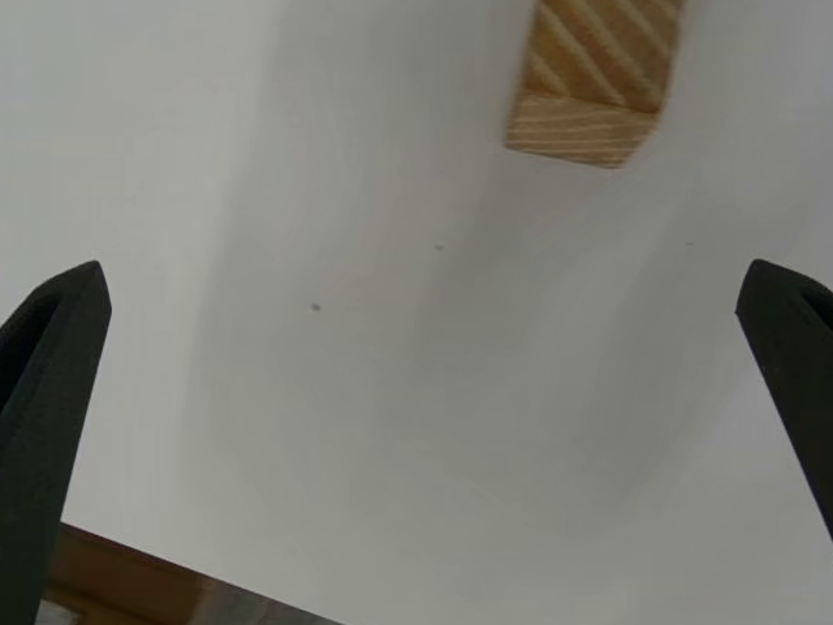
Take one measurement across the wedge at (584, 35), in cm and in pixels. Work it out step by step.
Physical size ~ 2.6 cm
Edges: (532, 24), (675, 55)
Apparent size = sqrt((675 - 532)**2 + (55 - 24)**2) = 146 px
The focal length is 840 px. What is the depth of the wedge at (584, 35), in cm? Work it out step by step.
Distance from the camera = focal length * physical size / apparent size = 840 * 2.6 / 146 = 15.0 cm
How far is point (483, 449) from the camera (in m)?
0.24
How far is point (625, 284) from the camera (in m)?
0.20
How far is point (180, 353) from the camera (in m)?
0.24
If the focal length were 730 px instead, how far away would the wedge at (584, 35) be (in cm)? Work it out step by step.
Distance from the camera = focal length * physical size / apparent size = 730 * 2.6 / 146 = 13.0 cm
